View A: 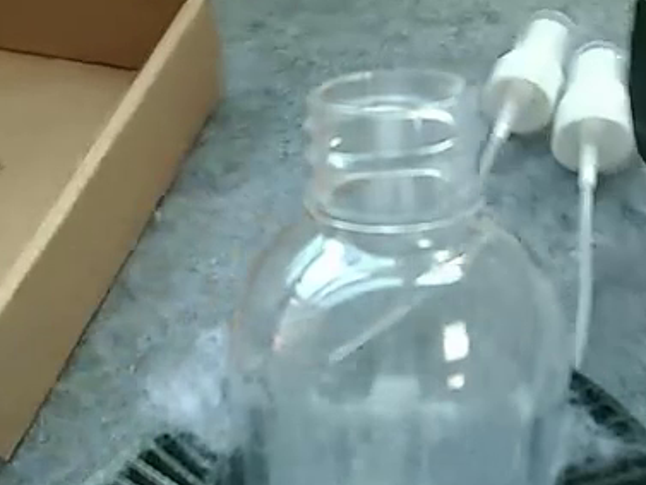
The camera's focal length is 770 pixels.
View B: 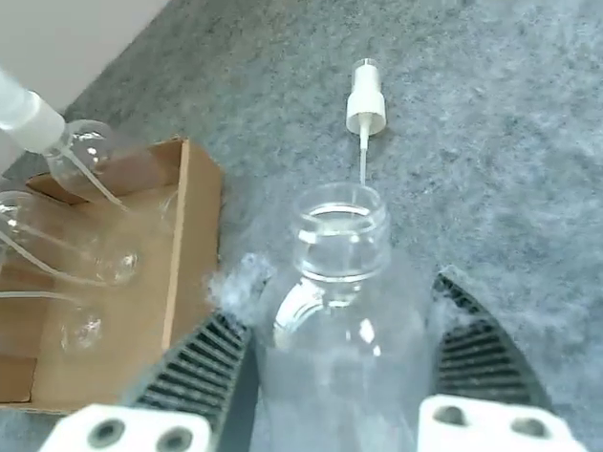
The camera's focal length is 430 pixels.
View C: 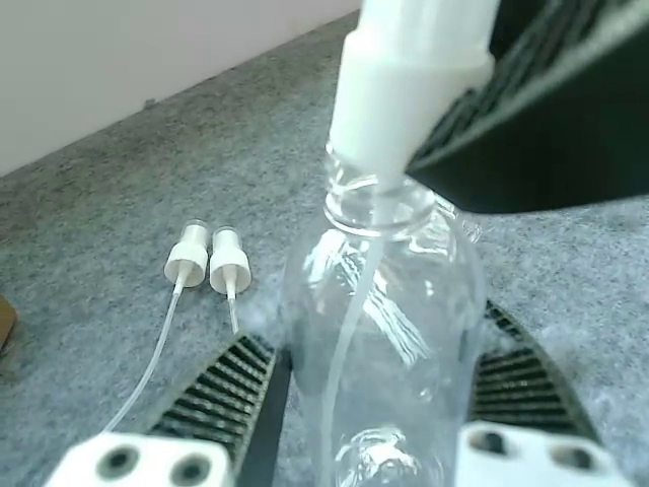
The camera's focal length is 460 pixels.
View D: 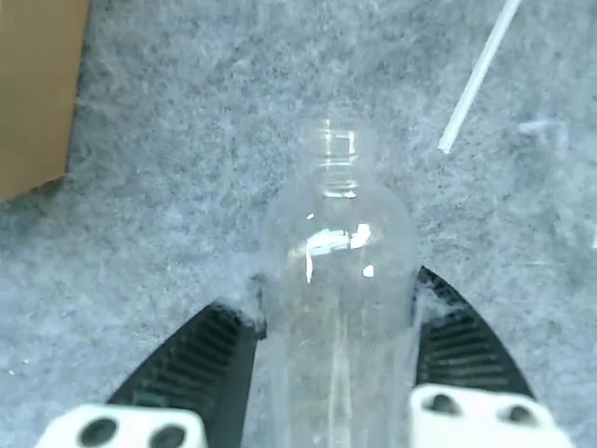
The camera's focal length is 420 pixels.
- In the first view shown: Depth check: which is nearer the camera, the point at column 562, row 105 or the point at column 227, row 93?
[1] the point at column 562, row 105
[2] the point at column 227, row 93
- [1] the point at column 562, row 105
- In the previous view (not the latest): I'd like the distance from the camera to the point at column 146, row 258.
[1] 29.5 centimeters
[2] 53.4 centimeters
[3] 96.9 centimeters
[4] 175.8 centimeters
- [1] 29.5 centimeters
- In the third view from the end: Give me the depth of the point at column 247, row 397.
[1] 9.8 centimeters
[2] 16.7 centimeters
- [1] 9.8 centimeters
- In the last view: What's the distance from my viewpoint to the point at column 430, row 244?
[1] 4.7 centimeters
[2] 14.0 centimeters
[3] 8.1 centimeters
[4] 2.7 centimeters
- [2] 14.0 centimeters
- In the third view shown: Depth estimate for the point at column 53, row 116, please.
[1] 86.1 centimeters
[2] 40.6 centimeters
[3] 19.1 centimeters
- [2] 40.6 centimeters
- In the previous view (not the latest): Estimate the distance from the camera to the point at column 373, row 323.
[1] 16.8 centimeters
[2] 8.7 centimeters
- [2] 8.7 centimeters
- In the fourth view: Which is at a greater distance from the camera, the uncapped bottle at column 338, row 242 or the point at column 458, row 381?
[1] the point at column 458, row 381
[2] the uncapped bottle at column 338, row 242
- [2] the uncapped bottle at column 338, row 242
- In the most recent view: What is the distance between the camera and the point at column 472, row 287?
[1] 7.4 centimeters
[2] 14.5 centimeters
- [2] 14.5 centimeters
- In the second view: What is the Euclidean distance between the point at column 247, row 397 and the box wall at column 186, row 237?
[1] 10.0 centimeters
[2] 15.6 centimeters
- [2] 15.6 centimeters
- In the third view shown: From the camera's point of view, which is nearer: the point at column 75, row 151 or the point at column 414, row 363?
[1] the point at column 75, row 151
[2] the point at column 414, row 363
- [2] the point at column 414, row 363
